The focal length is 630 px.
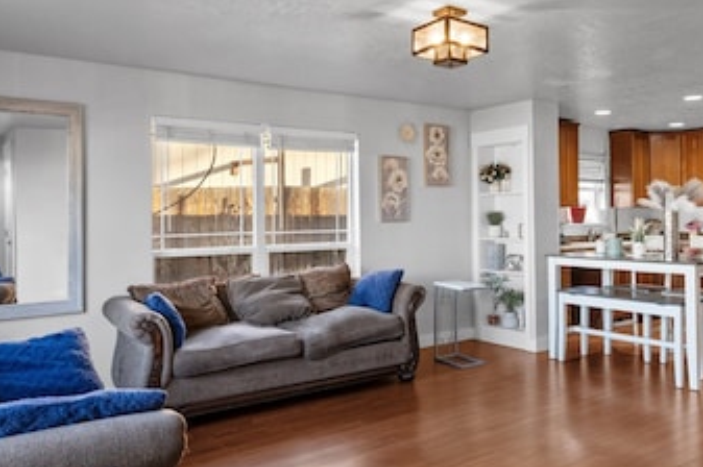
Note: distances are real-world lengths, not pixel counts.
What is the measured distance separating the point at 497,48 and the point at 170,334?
2.77 meters

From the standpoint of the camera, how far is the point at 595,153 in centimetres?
779

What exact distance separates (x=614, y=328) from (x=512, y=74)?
324cm

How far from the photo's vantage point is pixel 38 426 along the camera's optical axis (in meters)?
1.83

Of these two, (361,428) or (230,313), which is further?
(230,313)

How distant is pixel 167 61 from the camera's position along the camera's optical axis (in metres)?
4.57

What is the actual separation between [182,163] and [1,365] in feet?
7.92

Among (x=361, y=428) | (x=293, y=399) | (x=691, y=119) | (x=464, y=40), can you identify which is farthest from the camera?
(x=691, y=119)

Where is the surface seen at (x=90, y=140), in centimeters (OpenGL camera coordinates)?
(-179, 65, -465)

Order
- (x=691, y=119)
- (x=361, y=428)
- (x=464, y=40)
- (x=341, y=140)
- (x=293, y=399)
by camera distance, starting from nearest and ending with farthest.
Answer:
(x=464, y=40)
(x=361, y=428)
(x=293, y=399)
(x=341, y=140)
(x=691, y=119)

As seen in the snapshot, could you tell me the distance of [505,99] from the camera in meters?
5.76

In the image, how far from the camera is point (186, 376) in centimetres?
409

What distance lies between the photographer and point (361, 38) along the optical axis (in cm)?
383

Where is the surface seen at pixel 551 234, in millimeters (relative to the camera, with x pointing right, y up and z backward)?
(1939, -9, -5856)

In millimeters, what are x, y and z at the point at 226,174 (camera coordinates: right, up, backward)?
(-984, 484, -5247)

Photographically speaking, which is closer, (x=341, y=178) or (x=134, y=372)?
(x=134, y=372)

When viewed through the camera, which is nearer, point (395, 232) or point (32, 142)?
point (32, 142)

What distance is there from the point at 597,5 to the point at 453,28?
83 centimetres

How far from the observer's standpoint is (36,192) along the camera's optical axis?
4.50 metres

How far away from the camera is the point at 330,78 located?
498cm

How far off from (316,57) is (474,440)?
2686 mm

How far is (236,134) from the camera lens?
524 centimetres

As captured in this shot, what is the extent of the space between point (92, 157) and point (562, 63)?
11.1 feet
